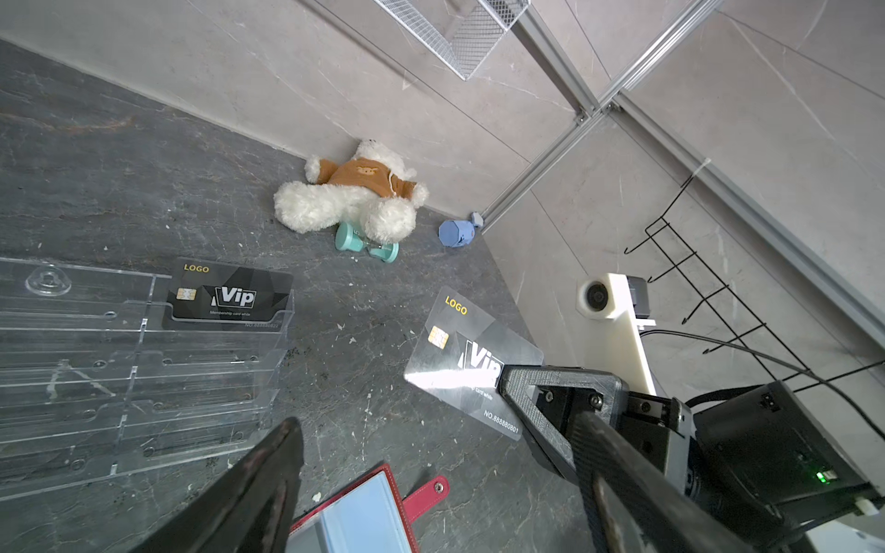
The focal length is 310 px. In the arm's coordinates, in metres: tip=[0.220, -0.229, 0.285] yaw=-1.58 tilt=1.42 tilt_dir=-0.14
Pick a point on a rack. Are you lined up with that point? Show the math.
Rack: at (96, 373)
Going straight down, the gripper lands: below the image
Offset right in the image ~ -0.139 m
Offset up in the image ~ 0.105 m
Image right, in the arm's axes = (cos(yaw), sin(yaw)) = (cos(-1.58), sin(-1.58)) = (-0.009, -1.000)
Image up, in the arm's axes = (-sin(yaw), cos(yaw)) = (1.000, -0.009)
Move = offset right * image right + offset up * image up = -0.139 * (-0.009, -1.000) + 0.105 * (1.000, -0.009) = (0.106, 0.138) m
Target = tip + move = (0.220, -0.229) + (0.106, 0.138) = (0.326, -0.091) m
Distance to move = sqrt(0.106**2 + 0.138**2) = 0.174 m
Lined up (within 0.02 m)? 0.174 >= 0.02, so no
